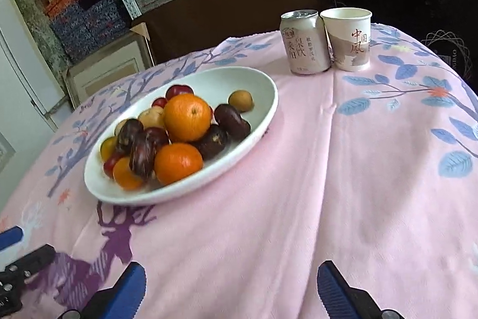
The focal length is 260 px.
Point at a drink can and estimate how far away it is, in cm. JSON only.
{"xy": [304, 41], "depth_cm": 29.1}
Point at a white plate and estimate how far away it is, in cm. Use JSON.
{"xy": [264, 87], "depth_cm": 28.7}
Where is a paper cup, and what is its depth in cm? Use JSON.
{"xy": [350, 37], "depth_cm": 26.1}
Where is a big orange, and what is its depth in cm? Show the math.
Location: (187, 117)
Edge pixels: (163, 118), (212, 118)
Apparent size = 212 − 163 = 49 px
True size ≈ 4.6 cm
Depth = focal length × true size / apparent size = 260 × 4.6 / 49 = 24.4 cm
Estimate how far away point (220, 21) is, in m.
0.946
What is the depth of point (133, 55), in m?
1.067
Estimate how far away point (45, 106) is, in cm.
116.9
